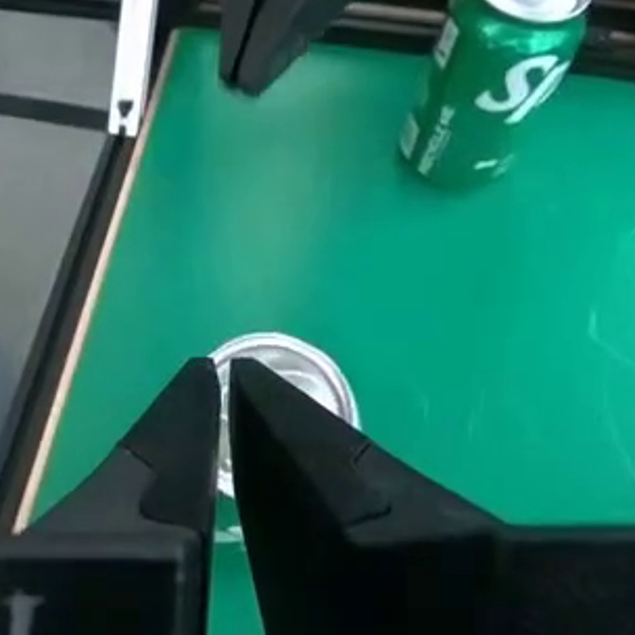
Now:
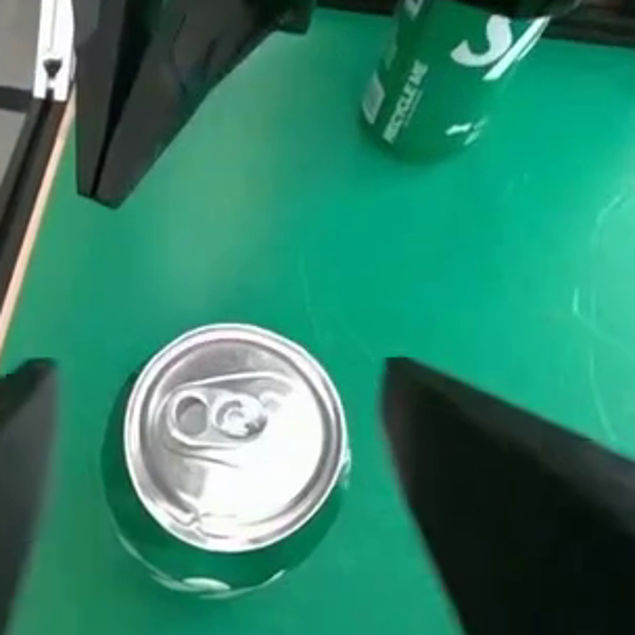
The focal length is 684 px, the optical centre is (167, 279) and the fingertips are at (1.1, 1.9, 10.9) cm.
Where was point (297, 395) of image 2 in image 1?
[320, 390]
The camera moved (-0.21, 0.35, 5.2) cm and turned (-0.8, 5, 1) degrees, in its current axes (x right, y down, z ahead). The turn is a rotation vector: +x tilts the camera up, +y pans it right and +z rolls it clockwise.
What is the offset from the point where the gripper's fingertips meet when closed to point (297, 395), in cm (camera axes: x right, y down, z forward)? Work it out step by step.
Match in image 1: (320, 390)
Lens distortion: small
Without the rotation = (320, 390) rotated by (0.8, -5, -1) degrees = (260, 376)
Shift in x = 260 - 297 = -37 px
Pixels from centre = 260 - 167 = 93 px
Depth = (focal length * move right - pixels from centre * move ahead) / shift = (684 * (-0.21) - 93 * 5.2) / (-37) = (-143.64 - 483.6) / (-37) = -627.24 / (-37) = 17.0 cm
Right of the camera = (x - centre x) * depth / focal length = (297 - 167) * 17.0 / 684 = 3.2 cm
Down from the camera = (y - centre y) * depth / focal length = (395 - 279) * 17.0 / 684 = 2.9 cm
Offset = (right, down, depth) - fingertips = (3.2, 2.9, 17.0) - (1.1, 1.9, 10.9) = (2.1, 1.0, 6.1) cm
Between the fingers? no
